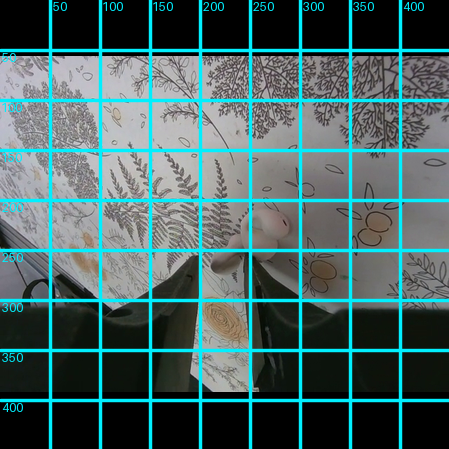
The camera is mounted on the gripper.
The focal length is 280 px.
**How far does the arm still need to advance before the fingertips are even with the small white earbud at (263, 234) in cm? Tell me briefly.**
0.5 cm more.

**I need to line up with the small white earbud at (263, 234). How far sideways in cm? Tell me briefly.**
Should be 2.1 cm to the right.

